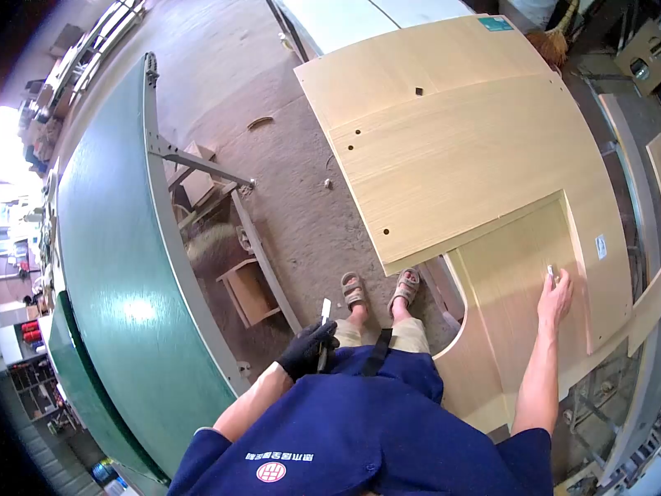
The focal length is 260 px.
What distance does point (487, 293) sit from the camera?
48.9cm

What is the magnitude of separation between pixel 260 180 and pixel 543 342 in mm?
1511

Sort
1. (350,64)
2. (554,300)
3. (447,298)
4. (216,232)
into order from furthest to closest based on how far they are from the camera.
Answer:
(216,232)
(447,298)
(350,64)
(554,300)

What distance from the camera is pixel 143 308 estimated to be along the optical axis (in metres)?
0.653

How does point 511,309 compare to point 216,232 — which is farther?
point 216,232

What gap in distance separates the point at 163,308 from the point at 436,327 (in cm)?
130.5

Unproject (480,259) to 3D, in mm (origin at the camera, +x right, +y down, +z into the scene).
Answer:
(328, 25, 491)

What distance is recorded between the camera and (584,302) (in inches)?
16.12

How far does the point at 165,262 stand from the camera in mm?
620

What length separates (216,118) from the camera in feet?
5.021

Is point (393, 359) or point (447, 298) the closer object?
point (393, 359)

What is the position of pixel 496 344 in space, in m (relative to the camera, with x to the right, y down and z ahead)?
(0.389, 0.234, 0.482)

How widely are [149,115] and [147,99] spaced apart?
0.096 metres

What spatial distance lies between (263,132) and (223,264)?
2.837 ft

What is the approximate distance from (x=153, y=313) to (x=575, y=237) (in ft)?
3.951

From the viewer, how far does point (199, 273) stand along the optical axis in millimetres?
1529

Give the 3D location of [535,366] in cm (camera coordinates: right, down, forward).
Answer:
(39.7, 23.7, 33.9)

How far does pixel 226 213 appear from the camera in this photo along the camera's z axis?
59.40 inches

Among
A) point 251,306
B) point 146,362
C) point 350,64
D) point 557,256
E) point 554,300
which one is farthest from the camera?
point 251,306

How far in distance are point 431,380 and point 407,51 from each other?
2.646 ft

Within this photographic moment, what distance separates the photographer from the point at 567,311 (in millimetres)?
373

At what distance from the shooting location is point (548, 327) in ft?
1.193

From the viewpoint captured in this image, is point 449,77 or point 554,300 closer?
point 554,300
